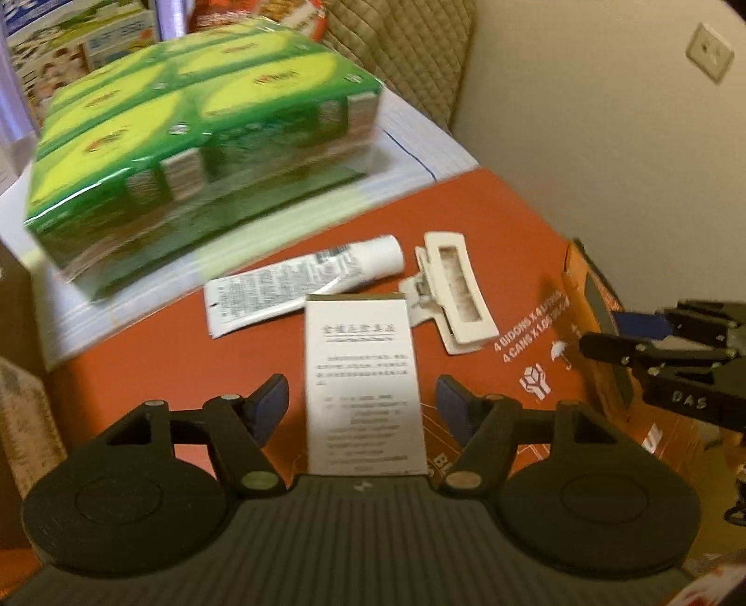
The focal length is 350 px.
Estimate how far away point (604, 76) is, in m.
0.48
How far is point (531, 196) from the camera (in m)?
0.80
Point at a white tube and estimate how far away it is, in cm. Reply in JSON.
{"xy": [303, 280], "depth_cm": 23.3}
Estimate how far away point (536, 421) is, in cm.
8.6
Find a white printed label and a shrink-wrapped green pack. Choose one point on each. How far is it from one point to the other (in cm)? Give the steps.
White printed label: at (364, 373), depth ≈ 14.6 cm
Shrink-wrapped green pack: at (201, 140), depth ≈ 17.8 cm
Difference in the image plane ≈ 16.0 cm
Depth difference = 17.8 - 14.6 = 3.2 cm
Straight-line distance = √(difference in the image plane² + depth difference²) = √(16.0² + 3.2²) = 16.3 cm
